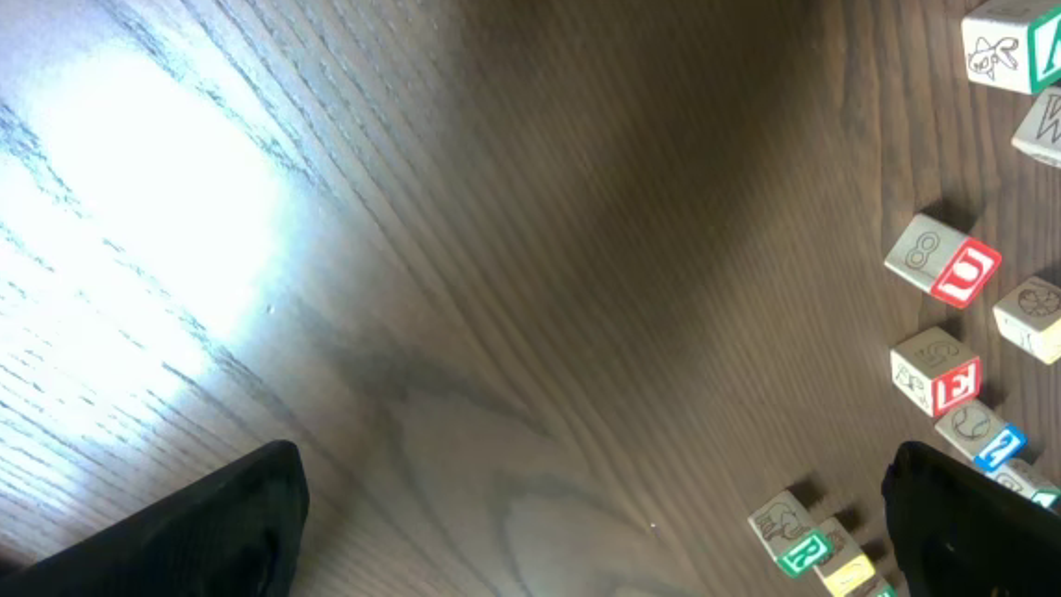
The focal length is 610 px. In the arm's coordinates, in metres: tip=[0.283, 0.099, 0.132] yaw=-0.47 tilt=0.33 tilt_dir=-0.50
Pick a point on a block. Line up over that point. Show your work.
Block: pixel (1028, 38)
Going straight down, the gripper lands at: (460, 186)
Error right in the picture: about 0.212 m
Error up in the picture: about 0.051 m
Picture right, in the arm's axes = (cos(yaw), sin(yaw)) = (cos(-0.47), sin(-0.47)) = (0.892, -0.453)
Picture up, in the arm's axes = (-sin(yaw), cos(yaw)) = (0.453, 0.892)
Move = error right * picture right + error up * picture up = 0.212 * (0.892, -0.453) + 0.051 * (0.453, 0.892) = (0.212, -0.051) m
Target = tip + move = (0.283, 0.099) + (0.212, -0.051) = (0.495, 0.048) m
Distance to move = sqrt(0.212^2 + (-0.051)^2) = 0.218 m
Lined up already (within 0.02 m)? 0.218 >= 0.02, so no
